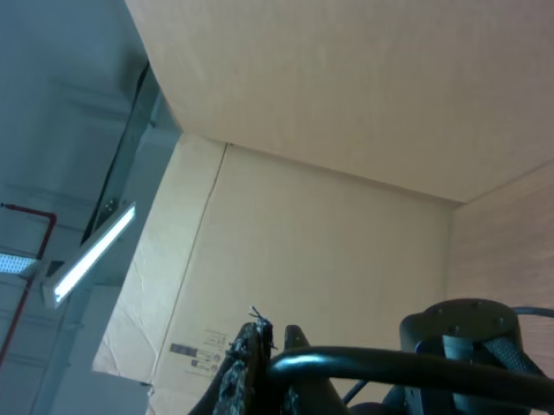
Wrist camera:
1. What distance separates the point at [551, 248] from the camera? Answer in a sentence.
Seen from the camera, the point at [551, 248] lies at a depth of 62.2 cm.
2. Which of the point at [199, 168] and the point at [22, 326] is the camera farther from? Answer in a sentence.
As for the point at [199, 168] and the point at [22, 326], the farther away is the point at [22, 326].
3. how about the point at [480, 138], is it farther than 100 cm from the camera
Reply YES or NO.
NO
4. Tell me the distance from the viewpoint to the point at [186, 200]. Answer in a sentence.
Looking through the camera, the point at [186, 200] is about 104.3 cm away.
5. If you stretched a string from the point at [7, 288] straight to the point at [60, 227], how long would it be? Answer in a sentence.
From the point at [7, 288] to the point at [60, 227] it is 64.4 cm.
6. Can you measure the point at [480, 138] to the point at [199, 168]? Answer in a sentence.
The point at [480, 138] and the point at [199, 168] sit about 71.6 cm from each other.
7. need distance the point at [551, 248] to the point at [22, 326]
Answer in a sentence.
Taking depth into account, the point at [551, 248] and the point at [22, 326] are 380.4 cm apart.
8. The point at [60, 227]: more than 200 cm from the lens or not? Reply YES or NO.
YES
